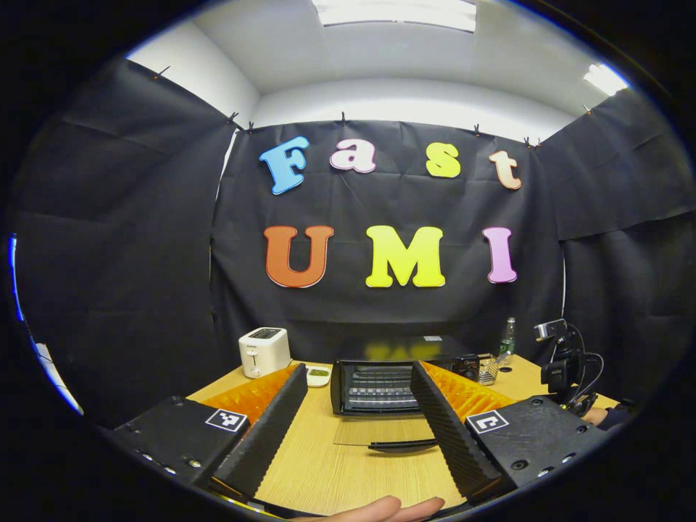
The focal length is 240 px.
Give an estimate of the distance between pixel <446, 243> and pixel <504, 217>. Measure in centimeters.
38.1 centimeters
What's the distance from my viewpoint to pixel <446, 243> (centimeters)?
95.8 centimeters
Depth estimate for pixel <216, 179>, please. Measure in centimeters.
97.4 centimeters
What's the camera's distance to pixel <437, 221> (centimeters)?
97.8 centimeters
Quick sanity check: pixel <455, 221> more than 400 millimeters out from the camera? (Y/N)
Y
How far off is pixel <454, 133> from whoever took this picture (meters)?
1.067 meters
